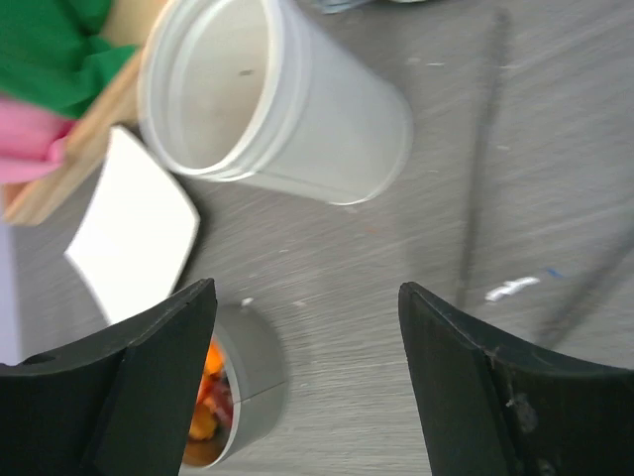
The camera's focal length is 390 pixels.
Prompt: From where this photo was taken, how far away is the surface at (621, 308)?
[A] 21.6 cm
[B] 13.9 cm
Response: A

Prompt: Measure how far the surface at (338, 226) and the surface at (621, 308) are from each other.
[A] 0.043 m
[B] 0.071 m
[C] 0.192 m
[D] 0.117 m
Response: C

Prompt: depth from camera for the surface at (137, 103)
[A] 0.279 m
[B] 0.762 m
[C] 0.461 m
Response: C

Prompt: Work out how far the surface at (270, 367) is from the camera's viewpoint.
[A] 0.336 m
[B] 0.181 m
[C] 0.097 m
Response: A

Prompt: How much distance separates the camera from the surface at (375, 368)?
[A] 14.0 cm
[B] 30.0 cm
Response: B

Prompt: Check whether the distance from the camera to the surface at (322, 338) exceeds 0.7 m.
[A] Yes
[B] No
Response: B

